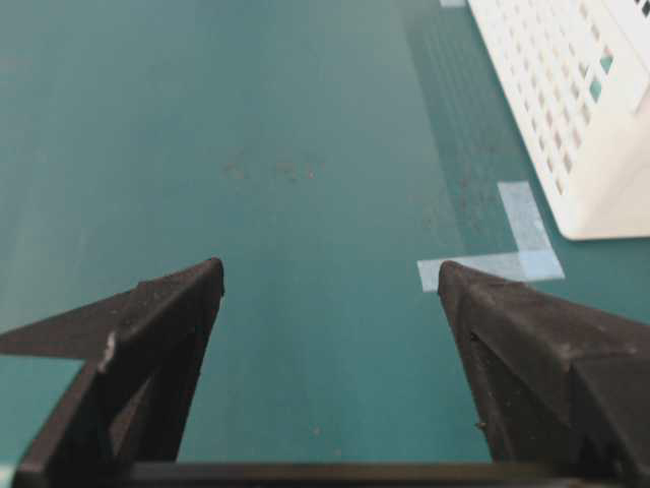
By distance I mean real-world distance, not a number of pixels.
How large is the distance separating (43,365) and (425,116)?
34.0 centimetres

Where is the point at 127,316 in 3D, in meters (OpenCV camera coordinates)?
(-0.031, 0.010, 0.107)

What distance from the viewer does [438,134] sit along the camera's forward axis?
1.273 feet

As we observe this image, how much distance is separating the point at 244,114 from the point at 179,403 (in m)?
0.287

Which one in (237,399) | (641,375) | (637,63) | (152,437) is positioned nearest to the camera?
(641,375)

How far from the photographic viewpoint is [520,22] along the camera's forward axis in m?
0.373

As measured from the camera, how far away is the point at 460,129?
0.391m

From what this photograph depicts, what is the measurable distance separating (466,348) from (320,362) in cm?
16.0

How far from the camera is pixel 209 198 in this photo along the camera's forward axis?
1.143 ft

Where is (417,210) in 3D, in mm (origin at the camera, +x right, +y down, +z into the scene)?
(52, -23, 351)

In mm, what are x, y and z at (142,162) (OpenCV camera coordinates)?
(-98, -50, 361)

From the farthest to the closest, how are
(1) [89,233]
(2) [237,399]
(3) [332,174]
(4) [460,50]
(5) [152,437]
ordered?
1. (4) [460,50]
2. (3) [332,174]
3. (1) [89,233]
4. (2) [237,399]
5. (5) [152,437]

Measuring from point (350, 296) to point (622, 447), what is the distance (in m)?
0.237

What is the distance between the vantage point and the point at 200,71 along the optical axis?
0.411m

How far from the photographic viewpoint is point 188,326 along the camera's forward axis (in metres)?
0.126

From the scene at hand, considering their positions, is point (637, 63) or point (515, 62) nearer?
point (637, 63)

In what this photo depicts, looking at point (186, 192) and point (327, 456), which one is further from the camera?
point (186, 192)

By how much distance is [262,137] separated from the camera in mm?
379

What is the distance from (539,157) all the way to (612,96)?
8.7 cm

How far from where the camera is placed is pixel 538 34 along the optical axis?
34.8cm

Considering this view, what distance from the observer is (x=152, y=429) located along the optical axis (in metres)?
0.119
